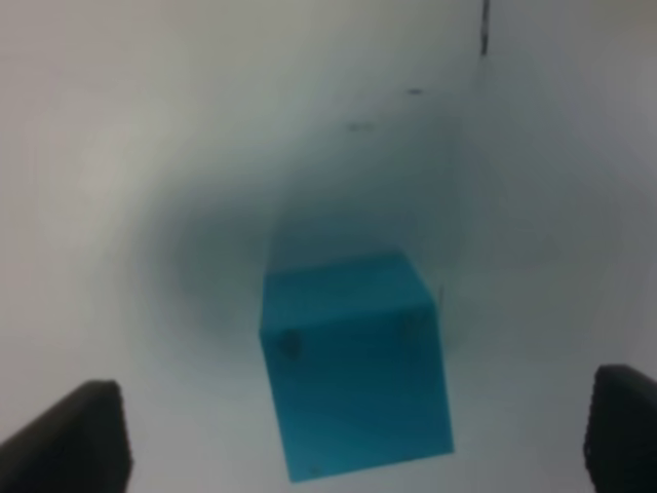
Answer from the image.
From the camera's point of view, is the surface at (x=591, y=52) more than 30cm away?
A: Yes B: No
B
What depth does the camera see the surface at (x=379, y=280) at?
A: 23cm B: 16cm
B
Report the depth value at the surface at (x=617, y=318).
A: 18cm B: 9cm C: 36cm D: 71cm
A
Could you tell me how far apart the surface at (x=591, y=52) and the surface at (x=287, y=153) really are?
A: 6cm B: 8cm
B
